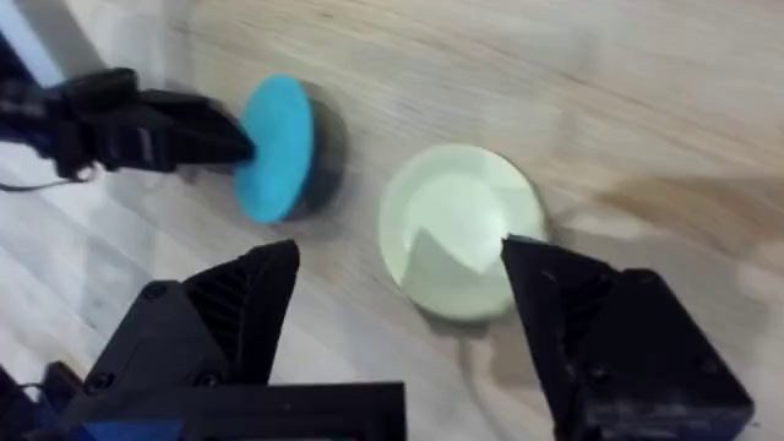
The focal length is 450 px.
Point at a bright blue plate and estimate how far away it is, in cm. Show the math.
Position in the image: (271, 177)
Edge pixels: (267, 221), (283, 77)
Span in the image = sqrt((283 - 267)^2 + (221 - 77)^2) = 145 px
Real span: about 11.3 cm
Distance = focal length * real span / span in the image = 450 * 11.3 / 145 = 35.1 cm
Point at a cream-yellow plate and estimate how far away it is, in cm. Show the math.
Position in the image: (461, 201)
Edge pixels: (419, 306), (496, 154)
Span in the image = sqrt((496 - 419)^2 + (306 - 154)^2) = 170 px
Real span: about 11.6 cm
Distance = focal length * real span / span in the image = 450 * 11.6 / 170 = 30.7 cm
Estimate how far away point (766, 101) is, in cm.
24.2
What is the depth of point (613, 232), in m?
0.271
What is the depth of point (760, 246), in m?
0.241
